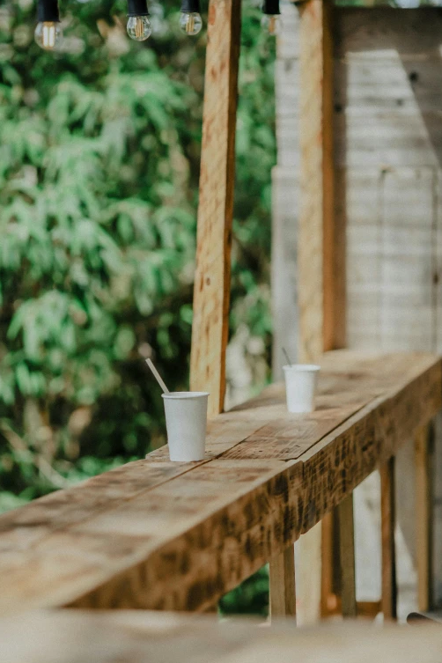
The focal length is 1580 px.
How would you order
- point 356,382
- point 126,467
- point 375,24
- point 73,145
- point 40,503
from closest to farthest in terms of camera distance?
point 40,503
point 126,467
point 356,382
point 375,24
point 73,145

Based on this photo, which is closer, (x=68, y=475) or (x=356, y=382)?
(x=356, y=382)

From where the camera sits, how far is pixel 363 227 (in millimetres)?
6626

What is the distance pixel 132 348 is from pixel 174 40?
5.54ft

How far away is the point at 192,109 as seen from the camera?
860cm

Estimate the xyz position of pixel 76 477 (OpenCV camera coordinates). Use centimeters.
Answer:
(-78, 78, 846)

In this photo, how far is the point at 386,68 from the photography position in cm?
657

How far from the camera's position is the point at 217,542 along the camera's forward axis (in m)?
2.39

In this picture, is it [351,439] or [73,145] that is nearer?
[351,439]

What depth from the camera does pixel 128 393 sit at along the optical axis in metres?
8.61

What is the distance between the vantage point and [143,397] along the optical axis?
879cm

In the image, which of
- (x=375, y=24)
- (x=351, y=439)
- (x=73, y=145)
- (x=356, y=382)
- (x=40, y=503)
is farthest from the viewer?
(x=73, y=145)

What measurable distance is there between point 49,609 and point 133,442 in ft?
23.0

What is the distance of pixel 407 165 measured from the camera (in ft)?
21.5

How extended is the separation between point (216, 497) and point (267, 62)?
6.24 metres

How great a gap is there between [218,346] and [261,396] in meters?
0.44

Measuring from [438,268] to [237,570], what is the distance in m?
4.14

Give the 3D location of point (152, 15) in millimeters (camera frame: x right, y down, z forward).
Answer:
(-364, -1686, 8400)

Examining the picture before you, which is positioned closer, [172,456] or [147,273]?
[172,456]

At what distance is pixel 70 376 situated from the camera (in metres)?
8.49

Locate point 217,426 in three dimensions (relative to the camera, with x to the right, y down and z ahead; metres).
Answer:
(-0.01, 0.23, 3.86)

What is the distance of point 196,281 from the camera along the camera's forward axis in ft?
14.2

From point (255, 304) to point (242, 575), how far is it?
610 centimetres
